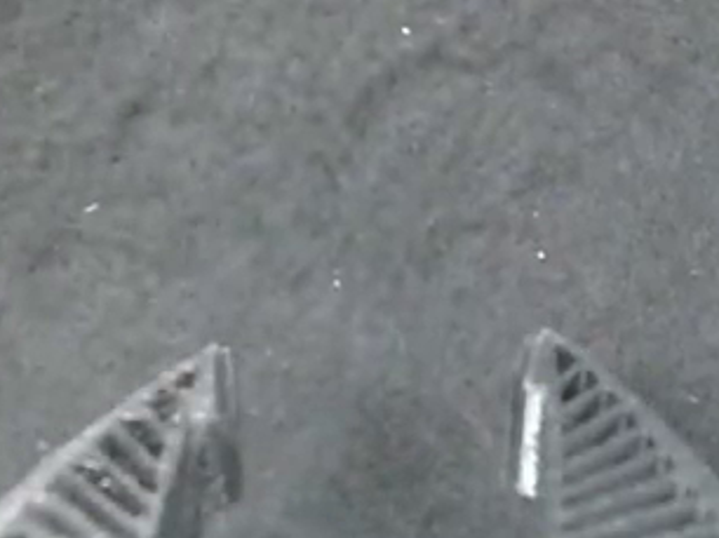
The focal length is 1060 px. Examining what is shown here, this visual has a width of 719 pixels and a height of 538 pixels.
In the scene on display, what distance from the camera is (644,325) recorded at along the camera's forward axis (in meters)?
0.158

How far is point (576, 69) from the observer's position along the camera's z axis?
0.165 meters

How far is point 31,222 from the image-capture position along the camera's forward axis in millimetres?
153

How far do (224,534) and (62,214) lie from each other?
0.051m

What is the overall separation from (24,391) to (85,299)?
0.59 inches

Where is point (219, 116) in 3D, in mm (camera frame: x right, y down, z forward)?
(-21, -23, 158)

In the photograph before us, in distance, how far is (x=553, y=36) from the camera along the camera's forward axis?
165 millimetres

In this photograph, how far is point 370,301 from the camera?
15.5 cm

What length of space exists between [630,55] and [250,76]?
5.9 centimetres

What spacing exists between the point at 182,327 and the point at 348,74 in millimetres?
46

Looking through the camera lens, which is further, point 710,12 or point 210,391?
point 710,12

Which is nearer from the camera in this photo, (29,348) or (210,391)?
(210,391)

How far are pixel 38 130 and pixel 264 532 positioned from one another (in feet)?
0.218

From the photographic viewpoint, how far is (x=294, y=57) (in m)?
0.161

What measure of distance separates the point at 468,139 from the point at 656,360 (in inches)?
1.67

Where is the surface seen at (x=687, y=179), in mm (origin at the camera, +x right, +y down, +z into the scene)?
(50, -14, 163)

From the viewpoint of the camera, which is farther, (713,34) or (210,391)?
(713,34)

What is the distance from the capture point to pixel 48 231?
0.152 metres

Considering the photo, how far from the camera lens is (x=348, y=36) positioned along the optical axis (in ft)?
0.533

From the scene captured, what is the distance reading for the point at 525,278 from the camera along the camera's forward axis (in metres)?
0.157

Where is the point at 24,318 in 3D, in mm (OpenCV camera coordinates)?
(-47, 7, 150)
